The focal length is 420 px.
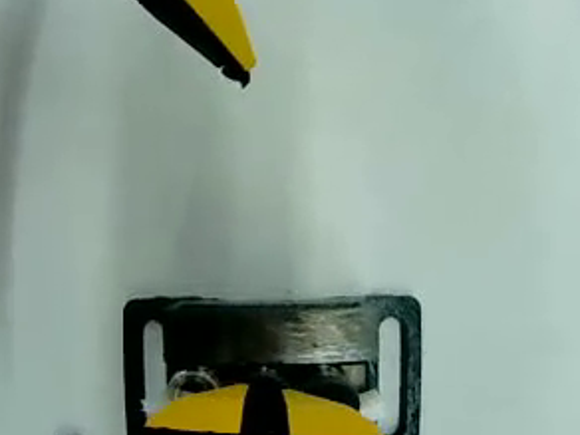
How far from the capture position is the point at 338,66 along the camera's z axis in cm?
21.5

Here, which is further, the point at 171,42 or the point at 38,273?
the point at 171,42

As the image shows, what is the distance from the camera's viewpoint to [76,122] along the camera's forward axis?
0.207 metres

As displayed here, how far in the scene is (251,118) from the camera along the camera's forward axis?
20.9 centimetres

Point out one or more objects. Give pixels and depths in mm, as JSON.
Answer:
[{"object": "vise", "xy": [275, 326], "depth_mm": 150}]

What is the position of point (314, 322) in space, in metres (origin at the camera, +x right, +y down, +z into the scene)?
(0.009, 0.039, 0.151)

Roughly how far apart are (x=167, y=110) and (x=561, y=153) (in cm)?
22.5

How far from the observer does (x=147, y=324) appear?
0.187 meters

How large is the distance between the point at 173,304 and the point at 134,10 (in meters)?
0.172

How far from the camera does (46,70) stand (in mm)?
212

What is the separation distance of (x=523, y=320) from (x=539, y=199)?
6.6 centimetres

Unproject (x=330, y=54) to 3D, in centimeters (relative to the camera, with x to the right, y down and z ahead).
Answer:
(2.3, -8.8, 21.6)

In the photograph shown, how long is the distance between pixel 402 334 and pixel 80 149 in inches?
7.44

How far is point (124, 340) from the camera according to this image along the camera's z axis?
0.602 ft

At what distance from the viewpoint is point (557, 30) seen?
226 mm

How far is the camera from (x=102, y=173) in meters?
0.202
